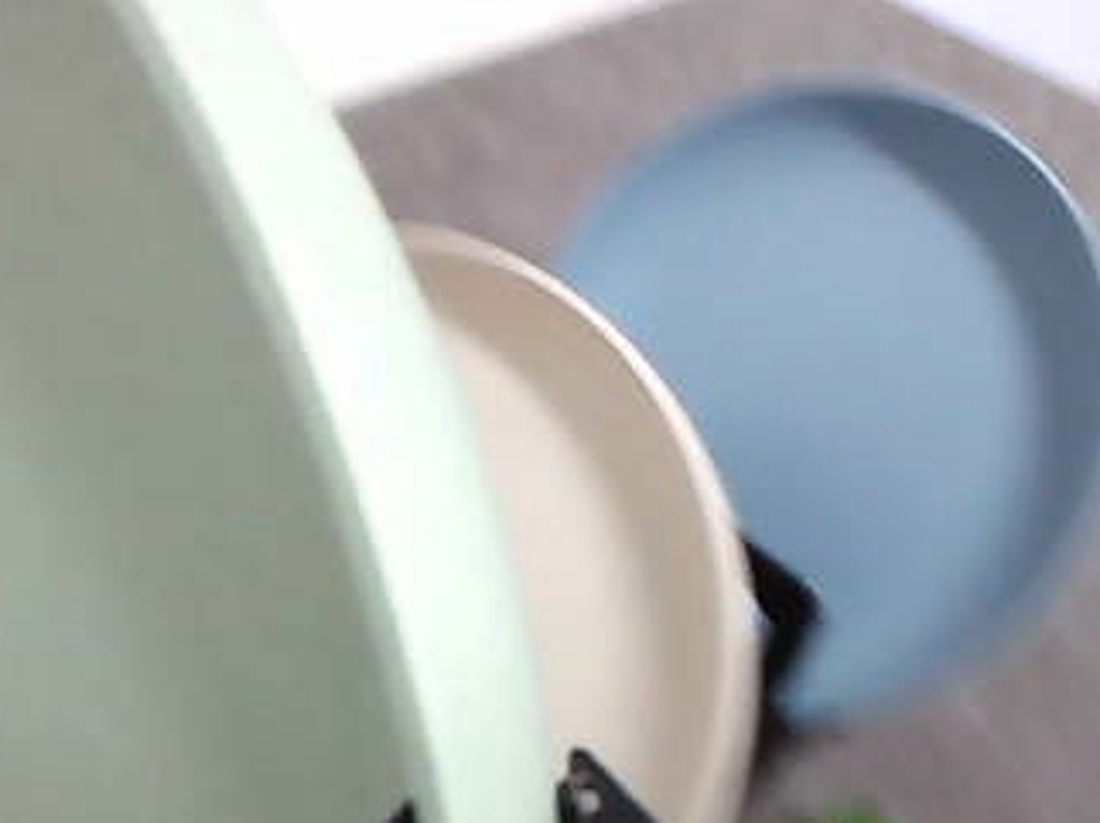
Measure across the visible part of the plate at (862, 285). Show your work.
Actual size ≈ 18.5 cm
Edge pixels: (747, 97), (1019, 625)
Size in pixels = √((1019 - 747)² + (625 - 97)²) = 594 px
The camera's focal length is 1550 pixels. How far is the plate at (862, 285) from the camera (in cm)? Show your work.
Depth = focal length · actual size / size in pixels = 1550 · 18.5 / 594 = 48.3 cm
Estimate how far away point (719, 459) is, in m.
0.499
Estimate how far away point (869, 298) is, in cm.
48.4
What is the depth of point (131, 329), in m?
0.167
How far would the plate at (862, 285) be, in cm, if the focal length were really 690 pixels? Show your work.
Depth = focal length · actual size / size in pixels = 690 · 18.5 / 594 = 21.5 cm
